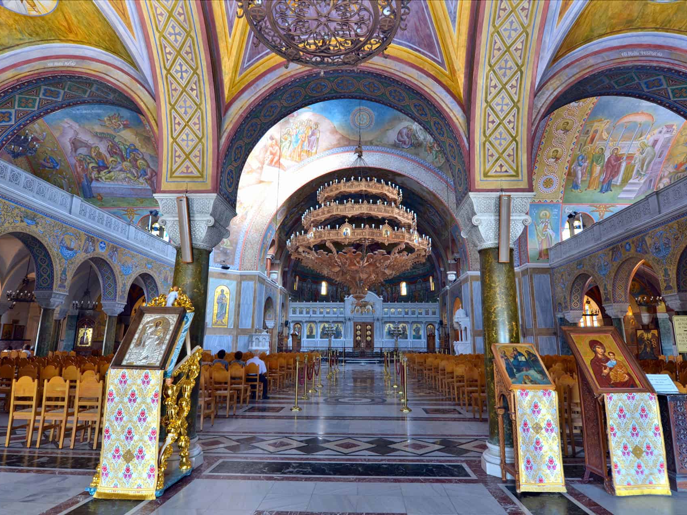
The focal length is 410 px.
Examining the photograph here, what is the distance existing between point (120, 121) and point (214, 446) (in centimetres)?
1285

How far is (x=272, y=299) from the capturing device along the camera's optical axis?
23.5m

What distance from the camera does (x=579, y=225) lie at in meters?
16.3

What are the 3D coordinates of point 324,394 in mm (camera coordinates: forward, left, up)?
(10570, 493, -3538)

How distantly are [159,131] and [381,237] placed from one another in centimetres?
852

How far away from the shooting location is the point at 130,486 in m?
3.56

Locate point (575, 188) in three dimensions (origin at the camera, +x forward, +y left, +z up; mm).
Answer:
(15839, -9023, 2701)

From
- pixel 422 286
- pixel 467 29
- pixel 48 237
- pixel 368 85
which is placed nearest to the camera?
pixel 467 29

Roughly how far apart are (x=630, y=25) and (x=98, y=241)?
49.8 feet

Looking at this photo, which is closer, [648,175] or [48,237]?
[48,237]

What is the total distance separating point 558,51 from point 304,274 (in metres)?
29.2

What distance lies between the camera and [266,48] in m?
6.15

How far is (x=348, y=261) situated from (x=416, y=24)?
30.3 ft

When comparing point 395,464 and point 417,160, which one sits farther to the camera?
point 417,160

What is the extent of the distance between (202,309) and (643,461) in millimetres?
5011

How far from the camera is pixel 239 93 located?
6107mm

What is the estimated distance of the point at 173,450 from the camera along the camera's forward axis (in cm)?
445

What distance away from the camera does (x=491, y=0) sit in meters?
4.88

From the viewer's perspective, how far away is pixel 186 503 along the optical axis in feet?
11.3

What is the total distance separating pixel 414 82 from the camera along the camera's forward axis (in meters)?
6.12

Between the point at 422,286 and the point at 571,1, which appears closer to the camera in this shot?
the point at 571,1

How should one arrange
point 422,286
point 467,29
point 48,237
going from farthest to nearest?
point 422,286
point 48,237
point 467,29

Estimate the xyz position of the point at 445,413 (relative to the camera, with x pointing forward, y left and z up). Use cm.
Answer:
(786, -196, -301)
